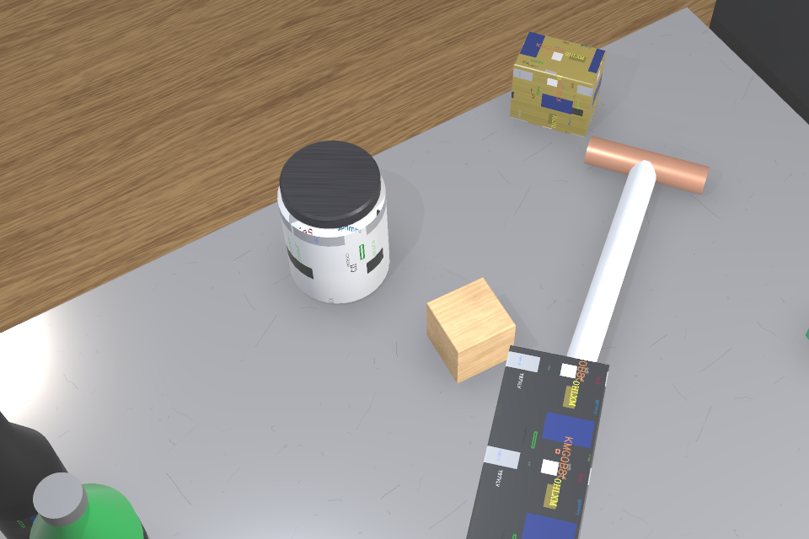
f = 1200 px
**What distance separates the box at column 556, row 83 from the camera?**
Looks like 109.3 centimeters.

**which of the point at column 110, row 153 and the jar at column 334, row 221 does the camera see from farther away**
That would be the point at column 110, row 153.

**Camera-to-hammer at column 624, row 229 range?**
Estimated at 105.0 centimeters.

